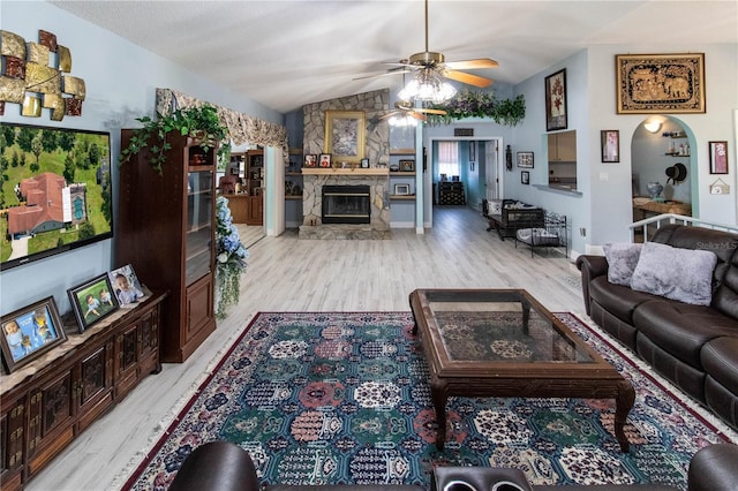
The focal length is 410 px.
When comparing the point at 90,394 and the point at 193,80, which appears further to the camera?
the point at 193,80

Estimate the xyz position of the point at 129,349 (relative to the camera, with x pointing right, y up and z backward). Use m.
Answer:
(-1.48, -0.65, -2.56)

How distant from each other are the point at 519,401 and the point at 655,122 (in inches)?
259

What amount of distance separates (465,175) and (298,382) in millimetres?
13896

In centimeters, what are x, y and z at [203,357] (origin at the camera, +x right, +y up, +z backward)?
(-126, -85, -314)

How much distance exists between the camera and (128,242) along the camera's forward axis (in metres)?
3.03

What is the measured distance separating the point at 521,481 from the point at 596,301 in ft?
9.62

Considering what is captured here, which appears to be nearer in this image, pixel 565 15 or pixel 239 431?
pixel 239 431

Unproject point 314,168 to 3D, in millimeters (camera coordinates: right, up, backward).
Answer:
(-1181, 1654, -8914)

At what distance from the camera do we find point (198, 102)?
14.5 feet

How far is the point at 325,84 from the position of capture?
22.9 ft

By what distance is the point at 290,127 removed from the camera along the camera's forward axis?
968 cm

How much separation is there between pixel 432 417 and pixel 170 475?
135 cm

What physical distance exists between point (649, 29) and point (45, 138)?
638 centimetres

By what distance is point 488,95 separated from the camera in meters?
8.81

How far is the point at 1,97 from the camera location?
208cm

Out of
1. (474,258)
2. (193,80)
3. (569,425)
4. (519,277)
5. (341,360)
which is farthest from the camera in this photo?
(474,258)

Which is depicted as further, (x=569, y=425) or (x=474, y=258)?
(x=474, y=258)

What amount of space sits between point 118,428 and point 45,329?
2.17 ft

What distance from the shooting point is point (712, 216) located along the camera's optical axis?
586 centimetres

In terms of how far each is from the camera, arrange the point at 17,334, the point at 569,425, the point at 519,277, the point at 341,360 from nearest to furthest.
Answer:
the point at 17,334 < the point at 569,425 < the point at 341,360 < the point at 519,277

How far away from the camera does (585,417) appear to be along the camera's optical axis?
7.63 feet

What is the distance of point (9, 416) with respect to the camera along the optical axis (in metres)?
1.66
